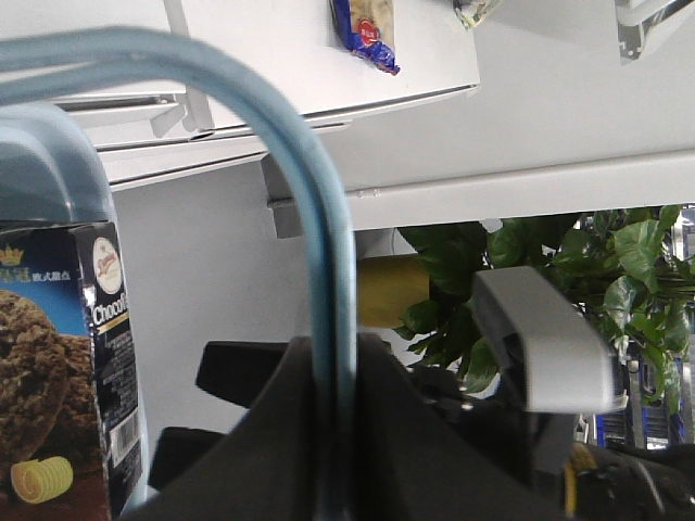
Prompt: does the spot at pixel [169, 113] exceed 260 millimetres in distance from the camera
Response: Yes.

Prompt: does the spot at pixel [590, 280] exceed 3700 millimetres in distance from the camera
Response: No.

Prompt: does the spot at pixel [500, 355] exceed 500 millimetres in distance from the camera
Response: No.

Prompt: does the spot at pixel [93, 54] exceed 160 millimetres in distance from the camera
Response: No.

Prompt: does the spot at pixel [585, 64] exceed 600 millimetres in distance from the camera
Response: Yes.

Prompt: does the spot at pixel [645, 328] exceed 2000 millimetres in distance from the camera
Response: No.

